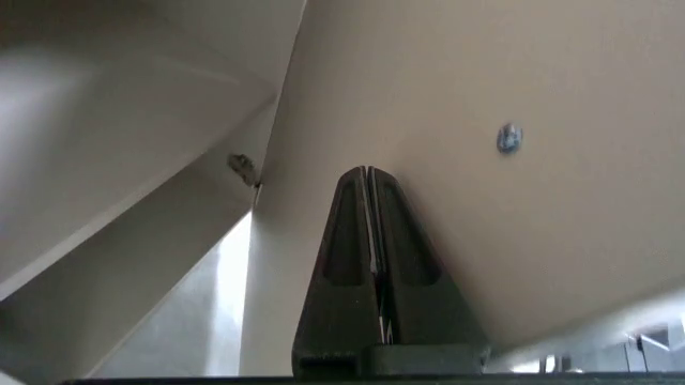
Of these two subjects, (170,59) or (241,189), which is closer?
(170,59)

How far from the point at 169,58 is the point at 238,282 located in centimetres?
42.3

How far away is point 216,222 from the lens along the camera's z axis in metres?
0.55

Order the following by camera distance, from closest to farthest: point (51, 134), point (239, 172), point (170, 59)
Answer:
point (51, 134) < point (170, 59) < point (239, 172)

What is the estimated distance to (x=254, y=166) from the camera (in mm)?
546

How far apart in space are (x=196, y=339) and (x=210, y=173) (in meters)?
0.28

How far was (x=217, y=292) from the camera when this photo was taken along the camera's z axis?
0.65 m

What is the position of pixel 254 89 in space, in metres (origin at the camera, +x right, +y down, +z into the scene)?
(-0.108, -0.134, 0.435)

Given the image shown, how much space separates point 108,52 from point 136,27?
0.244 ft

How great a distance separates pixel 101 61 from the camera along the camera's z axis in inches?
13.52

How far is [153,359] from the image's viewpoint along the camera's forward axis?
55.2cm

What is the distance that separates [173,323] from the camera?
0.59 m

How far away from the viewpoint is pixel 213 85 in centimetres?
40.7

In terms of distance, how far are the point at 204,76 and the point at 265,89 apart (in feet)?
0.24

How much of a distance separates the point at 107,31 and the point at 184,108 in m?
0.13

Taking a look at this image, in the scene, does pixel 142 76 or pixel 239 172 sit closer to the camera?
pixel 142 76

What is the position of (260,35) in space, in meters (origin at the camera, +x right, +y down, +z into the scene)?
(-0.096, -0.192, 0.417)

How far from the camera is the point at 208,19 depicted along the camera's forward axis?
16.75 inches

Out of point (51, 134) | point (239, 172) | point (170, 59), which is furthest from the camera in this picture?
point (239, 172)

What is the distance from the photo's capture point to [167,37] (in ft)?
1.38

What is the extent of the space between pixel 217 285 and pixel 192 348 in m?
0.11

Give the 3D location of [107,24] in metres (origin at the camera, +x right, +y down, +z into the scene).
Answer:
(-0.264, -0.195, 0.391)

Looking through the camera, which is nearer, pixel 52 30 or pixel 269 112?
pixel 52 30
